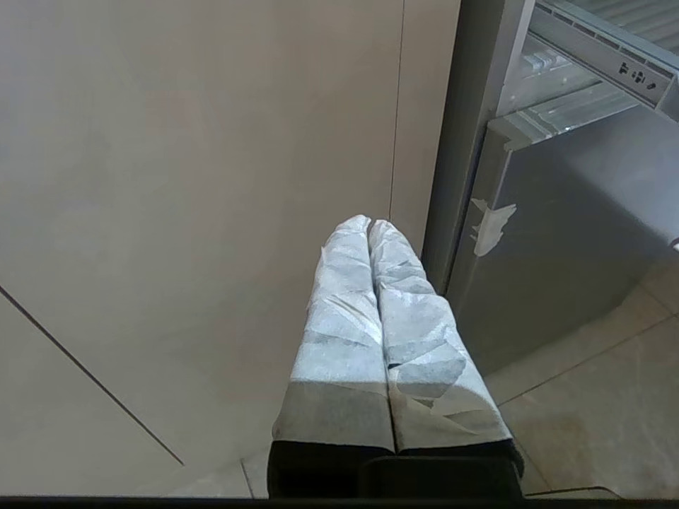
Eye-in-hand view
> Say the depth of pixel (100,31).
Roughly 32.8cm from the viewpoint.
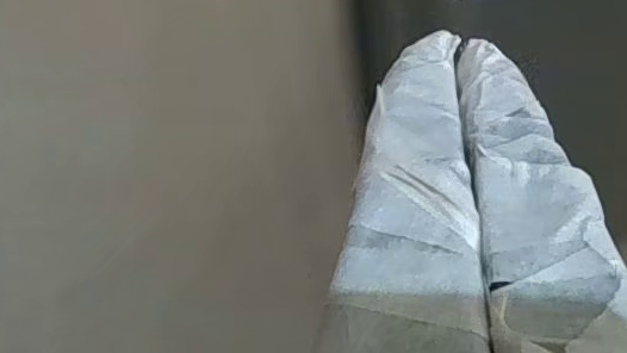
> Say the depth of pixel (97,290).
Roughly 60.9cm from the viewpoint.
